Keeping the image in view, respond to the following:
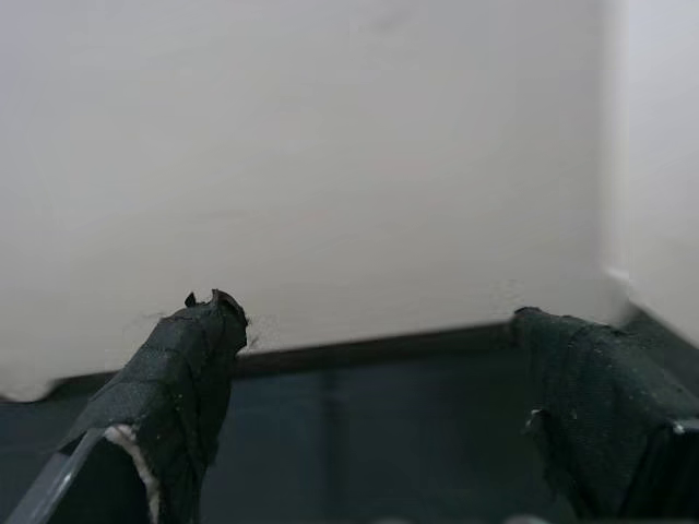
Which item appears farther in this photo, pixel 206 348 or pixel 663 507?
pixel 206 348

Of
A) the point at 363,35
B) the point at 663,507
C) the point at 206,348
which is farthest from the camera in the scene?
the point at 363,35

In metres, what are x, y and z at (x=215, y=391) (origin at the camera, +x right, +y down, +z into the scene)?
(-0.026, 0.024, 0.084)

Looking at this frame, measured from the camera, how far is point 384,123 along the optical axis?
12.79 inches

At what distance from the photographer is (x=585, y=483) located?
0.074 metres

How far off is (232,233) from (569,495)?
311mm

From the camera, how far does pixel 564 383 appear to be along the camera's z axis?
0.083 meters

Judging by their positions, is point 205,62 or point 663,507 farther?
point 205,62

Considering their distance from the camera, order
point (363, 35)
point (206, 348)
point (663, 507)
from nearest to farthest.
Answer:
point (663, 507) → point (206, 348) → point (363, 35)

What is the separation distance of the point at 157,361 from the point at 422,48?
300 millimetres

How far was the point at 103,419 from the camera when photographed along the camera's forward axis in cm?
6.0

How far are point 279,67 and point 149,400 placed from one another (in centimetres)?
29.7

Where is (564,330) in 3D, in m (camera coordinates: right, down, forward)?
(0.040, 0.013, 0.085)

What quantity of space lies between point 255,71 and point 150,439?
0.301 m

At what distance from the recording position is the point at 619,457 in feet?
0.220

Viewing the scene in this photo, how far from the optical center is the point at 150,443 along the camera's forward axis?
2.48 inches

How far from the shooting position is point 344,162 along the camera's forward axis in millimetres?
334

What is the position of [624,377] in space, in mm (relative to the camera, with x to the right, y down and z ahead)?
(41, 17, 68)

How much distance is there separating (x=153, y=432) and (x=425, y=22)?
0.316 meters

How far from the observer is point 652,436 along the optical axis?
61 mm

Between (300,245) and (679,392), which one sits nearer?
(679,392)

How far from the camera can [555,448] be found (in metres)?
0.085
